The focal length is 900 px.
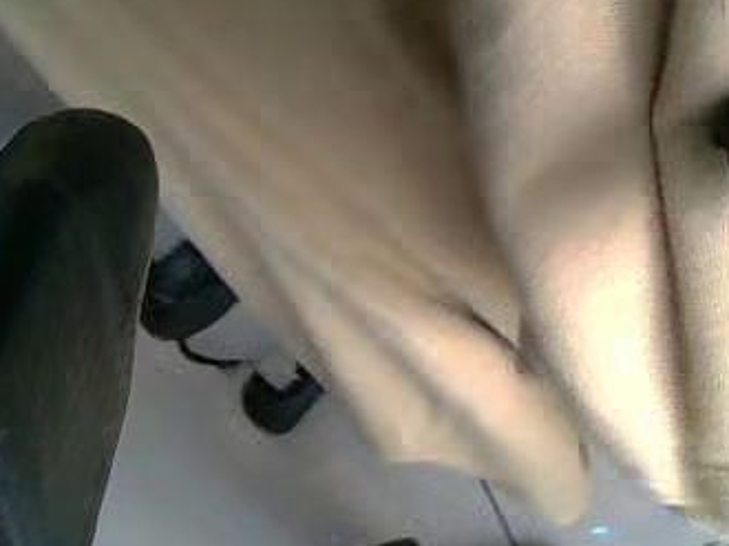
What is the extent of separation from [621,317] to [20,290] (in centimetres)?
7.4

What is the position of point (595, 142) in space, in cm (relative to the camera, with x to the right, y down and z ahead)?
(2.5, -1.4, 9.3)

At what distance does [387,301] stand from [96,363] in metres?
0.092

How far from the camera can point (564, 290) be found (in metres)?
0.108

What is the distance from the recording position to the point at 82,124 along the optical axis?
0.090 metres

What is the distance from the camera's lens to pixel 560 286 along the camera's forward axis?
0.352 feet

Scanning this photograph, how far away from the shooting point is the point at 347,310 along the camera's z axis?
0.174 meters

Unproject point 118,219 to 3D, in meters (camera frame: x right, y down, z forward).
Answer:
(-0.023, -0.005, 0.085)

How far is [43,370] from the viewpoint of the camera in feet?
0.224

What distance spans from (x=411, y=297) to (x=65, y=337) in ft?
0.326

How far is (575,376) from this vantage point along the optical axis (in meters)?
0.122

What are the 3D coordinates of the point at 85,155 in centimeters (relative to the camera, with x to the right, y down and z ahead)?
(-2.6, -1.1, 8.3)

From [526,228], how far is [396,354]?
8.6cm

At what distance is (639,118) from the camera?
0.092 metres

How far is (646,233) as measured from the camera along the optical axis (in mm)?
104

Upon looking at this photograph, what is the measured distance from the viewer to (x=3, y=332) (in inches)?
2.55

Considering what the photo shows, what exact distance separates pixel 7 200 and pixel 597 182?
6.0cm

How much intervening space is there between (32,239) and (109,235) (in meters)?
0.012
